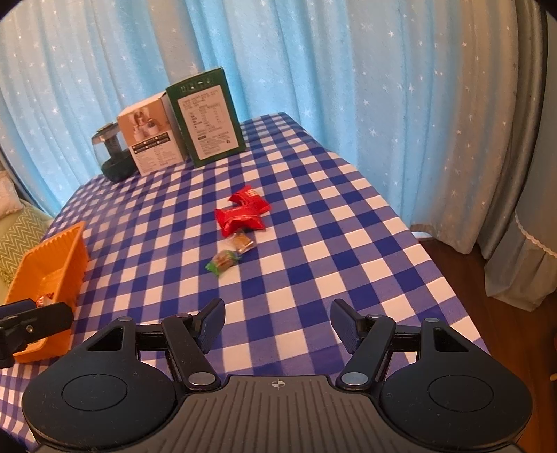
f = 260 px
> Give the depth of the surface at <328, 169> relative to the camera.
~17.8 inches.
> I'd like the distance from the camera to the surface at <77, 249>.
~14.2 inches.
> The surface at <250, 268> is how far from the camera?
~12.7 inches.
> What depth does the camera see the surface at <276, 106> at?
~30.2 inches.
